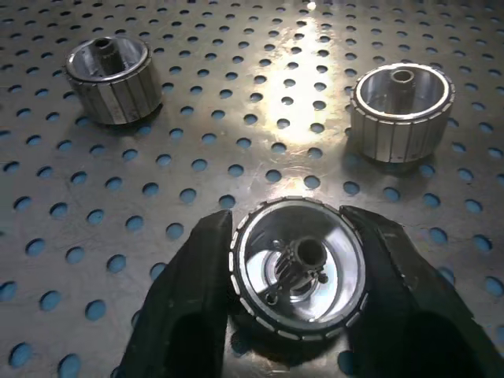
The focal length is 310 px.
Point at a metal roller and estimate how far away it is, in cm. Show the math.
Pixel: (402, 101)
Edges: (403, 64), (403, 161)
Apparent size = 161 - 64 = 97 px
Actual size ≈ 4.0 cm
Distance from the camera = focal length * actual size / apparent size = 310 * 4.0 / 97 = 12.8 cm
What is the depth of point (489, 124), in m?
0.143
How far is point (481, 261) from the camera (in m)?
0.105
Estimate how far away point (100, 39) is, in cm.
13.2
